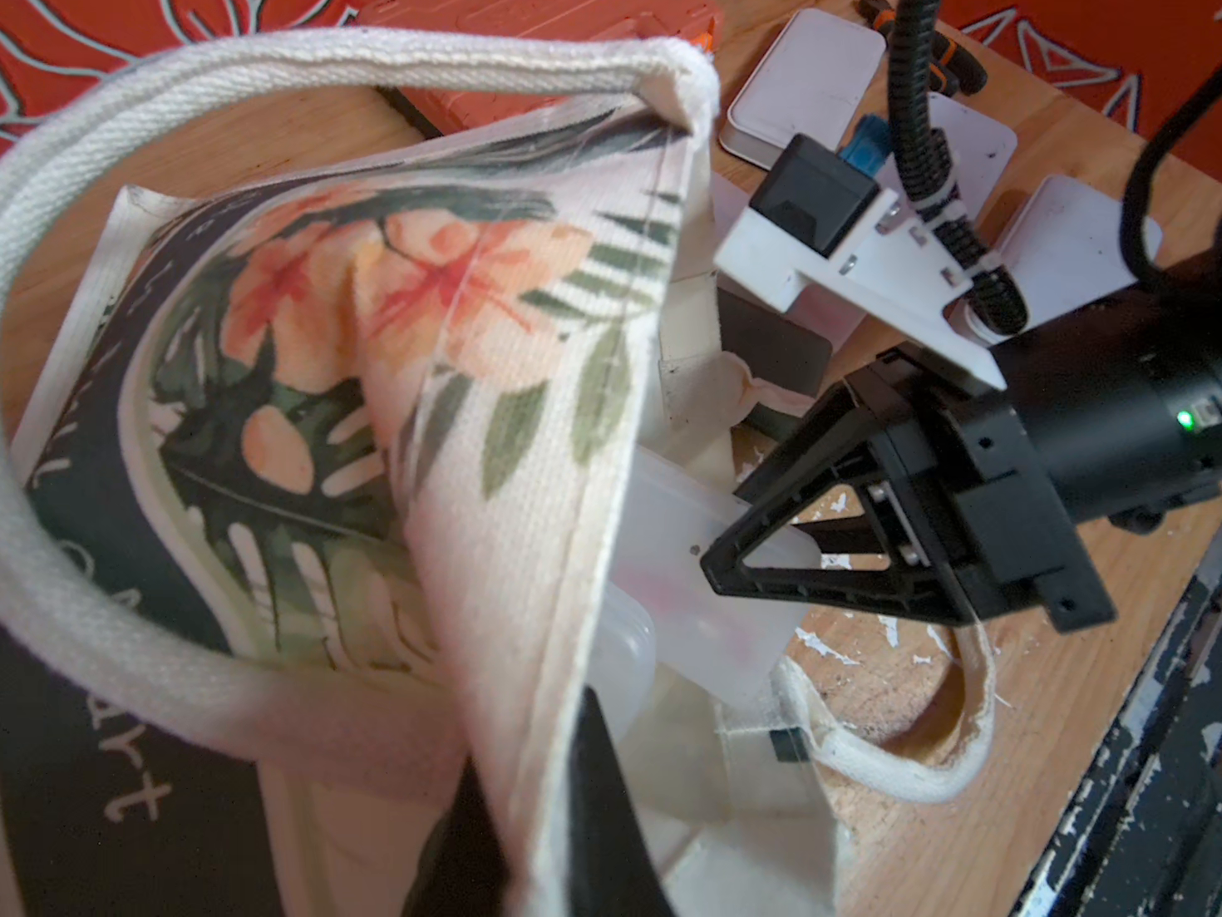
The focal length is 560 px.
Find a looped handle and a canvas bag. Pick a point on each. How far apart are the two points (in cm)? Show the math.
Looped handle: pixel (258, 66), depth ~ 11.8 cm
Canvas bag: pixel (491, 249), depth ~ 9.4 cm
Difference across the image ~ 6.7 cm
Depth difference = 11.8 - 9.4 = 2.4 cm
Distance = sqrt(difference across the image**2 + depth difference**2) = sqrt(6.7**2 + 2.4**2) = 7.1 cm
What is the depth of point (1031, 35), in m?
0.617
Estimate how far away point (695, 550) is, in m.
0.230
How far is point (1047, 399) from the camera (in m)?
0.167
